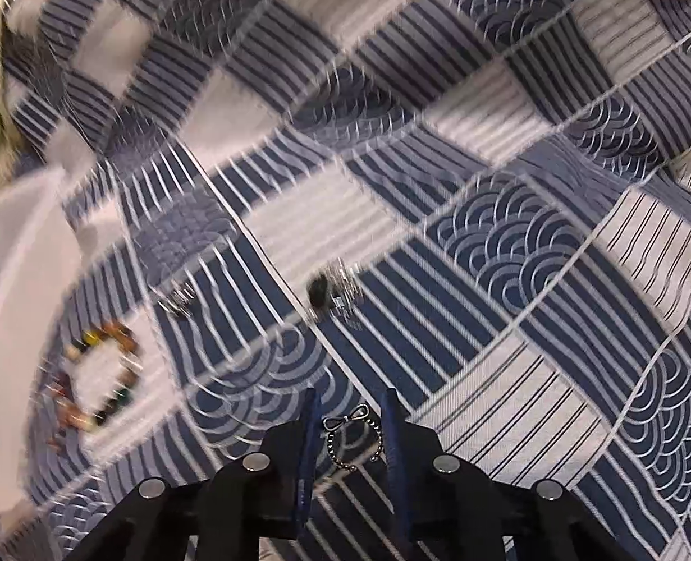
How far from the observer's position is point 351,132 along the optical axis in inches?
9.09

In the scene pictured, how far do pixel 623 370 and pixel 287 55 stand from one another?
0.28 meters

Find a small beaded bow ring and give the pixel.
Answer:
(355, 433)

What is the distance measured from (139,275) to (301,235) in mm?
111

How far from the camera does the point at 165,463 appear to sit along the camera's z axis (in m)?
0.13

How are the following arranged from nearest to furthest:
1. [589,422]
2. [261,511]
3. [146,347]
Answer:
[261,511] < [589,422] < [146,347]

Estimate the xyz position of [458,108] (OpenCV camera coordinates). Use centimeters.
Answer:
(7.9, -12.4, 21.5)

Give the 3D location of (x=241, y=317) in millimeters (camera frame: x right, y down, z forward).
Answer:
(-52, 18, 168)

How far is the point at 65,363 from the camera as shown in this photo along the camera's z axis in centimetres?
16.5

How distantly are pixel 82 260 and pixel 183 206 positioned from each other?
0.10 m

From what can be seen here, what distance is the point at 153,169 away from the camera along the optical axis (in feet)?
0.84

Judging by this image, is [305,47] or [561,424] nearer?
[561,424]

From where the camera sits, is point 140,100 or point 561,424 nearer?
point 561,424

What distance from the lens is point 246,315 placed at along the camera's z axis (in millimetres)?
169

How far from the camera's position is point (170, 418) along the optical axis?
0.14m

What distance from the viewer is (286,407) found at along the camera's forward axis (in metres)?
0.14

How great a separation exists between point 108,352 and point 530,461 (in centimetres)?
22.9

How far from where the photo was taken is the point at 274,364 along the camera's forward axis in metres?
0.15
